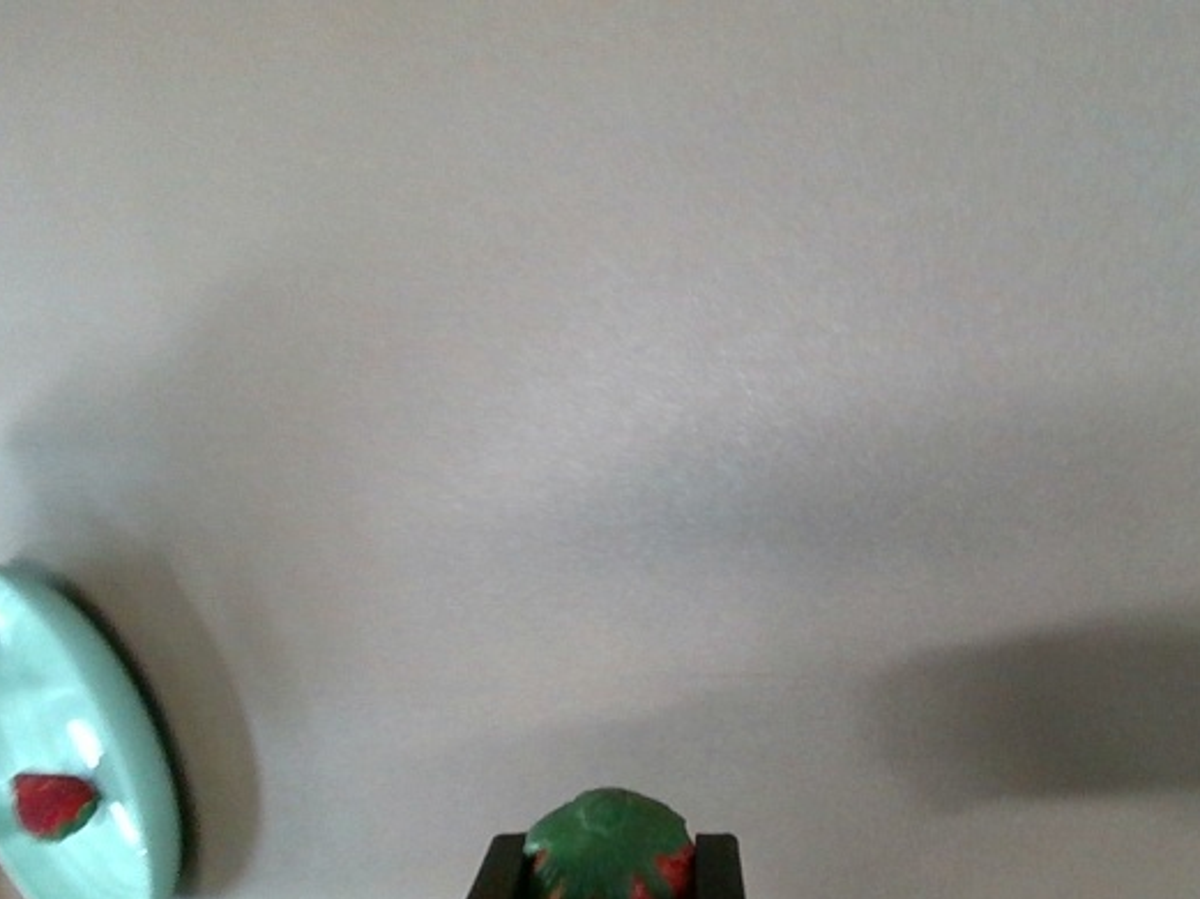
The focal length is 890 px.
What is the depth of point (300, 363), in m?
0.276
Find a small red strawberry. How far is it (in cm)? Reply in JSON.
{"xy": [56, 805], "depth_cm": 40.9}
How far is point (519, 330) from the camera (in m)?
0.228
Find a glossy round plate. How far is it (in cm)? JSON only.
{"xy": [35, 692], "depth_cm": 42.9}
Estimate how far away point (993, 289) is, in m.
0.167
